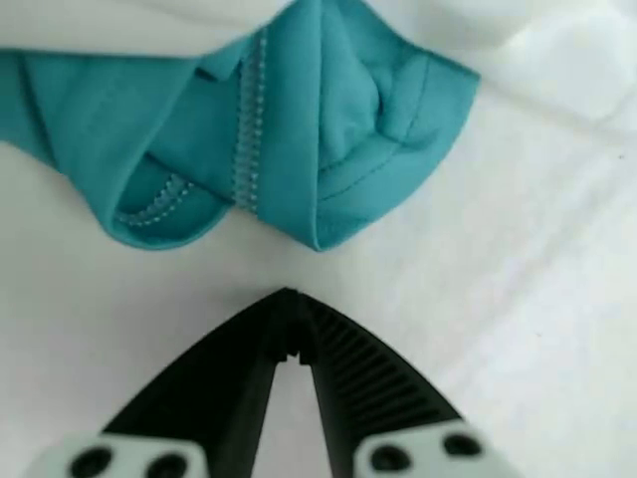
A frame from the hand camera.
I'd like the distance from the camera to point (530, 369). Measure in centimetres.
11.7 centimetres
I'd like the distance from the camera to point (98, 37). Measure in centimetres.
6.9 centimetres
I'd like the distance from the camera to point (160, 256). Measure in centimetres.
11.6 centimetres
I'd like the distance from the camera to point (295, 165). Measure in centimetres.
9.7 centimetres
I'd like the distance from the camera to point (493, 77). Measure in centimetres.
9.7 centimetres
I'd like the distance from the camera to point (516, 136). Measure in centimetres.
10.3 centimetres
